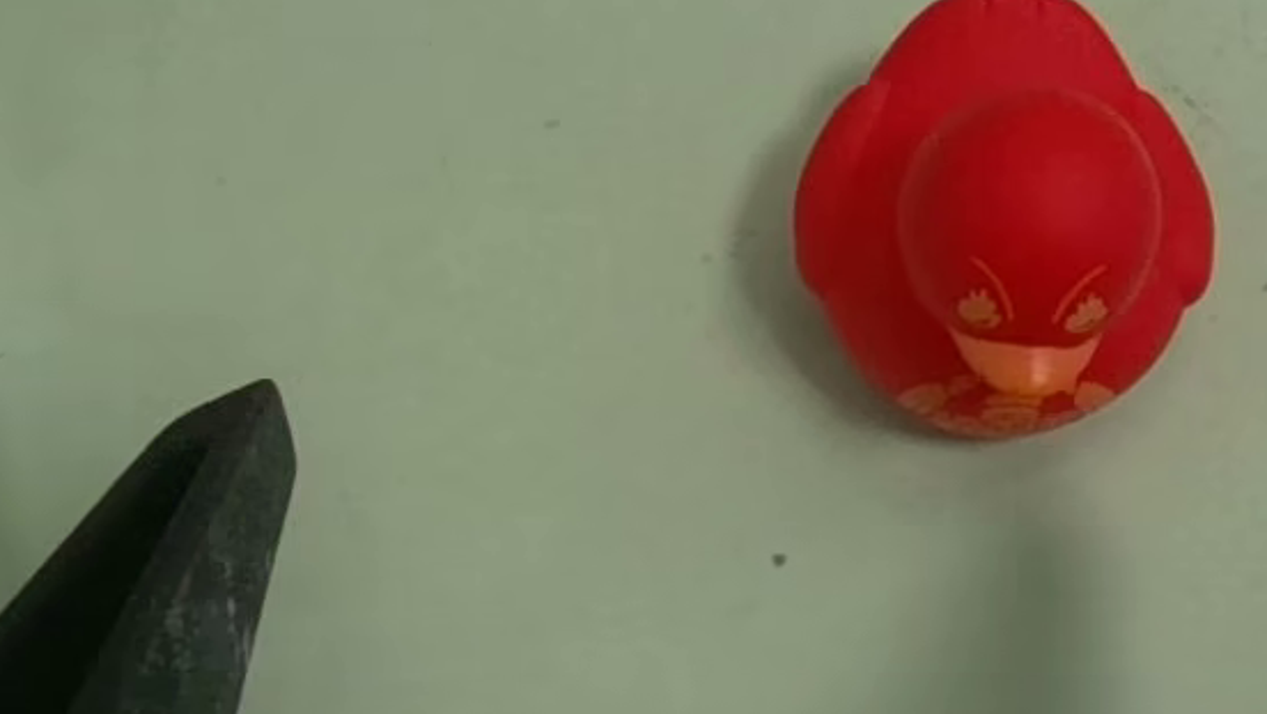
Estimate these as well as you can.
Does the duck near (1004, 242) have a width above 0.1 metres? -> no
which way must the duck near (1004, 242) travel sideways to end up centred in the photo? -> left
